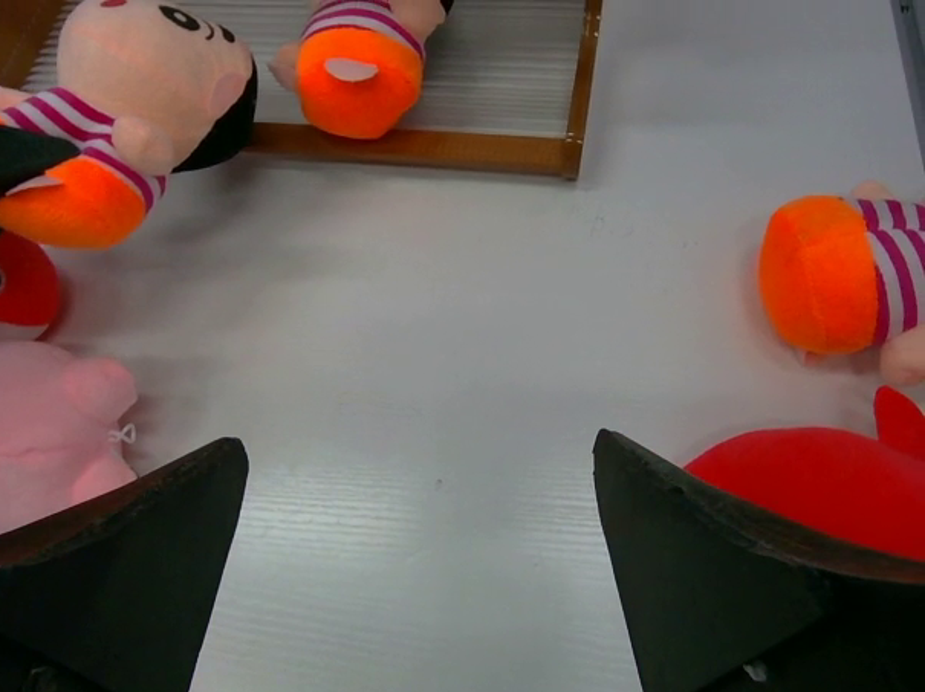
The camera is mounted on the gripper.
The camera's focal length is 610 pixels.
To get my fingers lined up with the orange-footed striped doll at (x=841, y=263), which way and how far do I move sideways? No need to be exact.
8 inches right

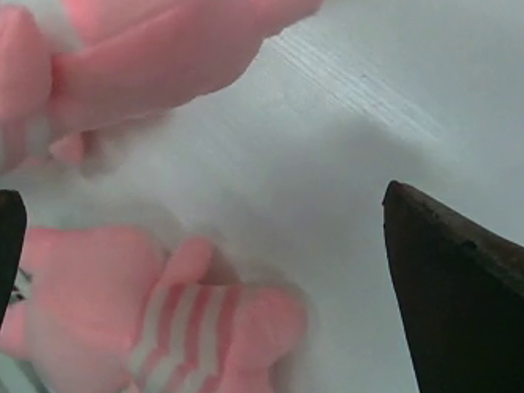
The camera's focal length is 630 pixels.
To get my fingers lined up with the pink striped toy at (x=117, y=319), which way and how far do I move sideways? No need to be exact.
2 inches left

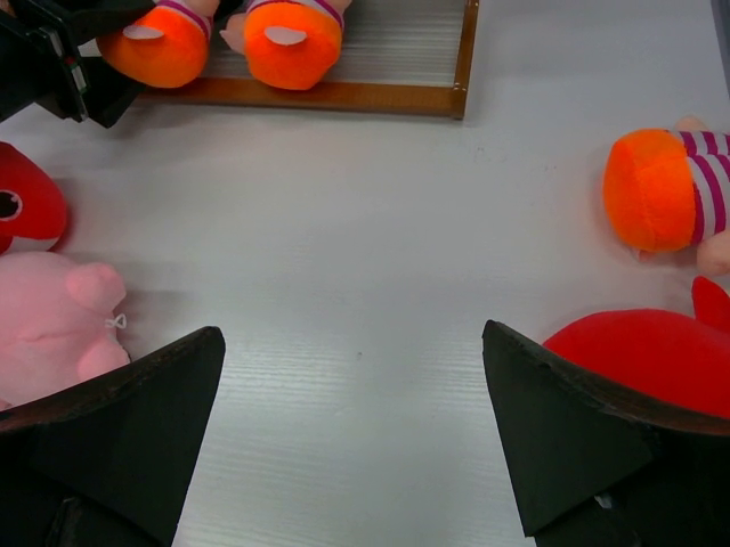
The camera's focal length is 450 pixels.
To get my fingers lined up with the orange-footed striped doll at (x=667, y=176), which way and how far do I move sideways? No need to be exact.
8 inches right

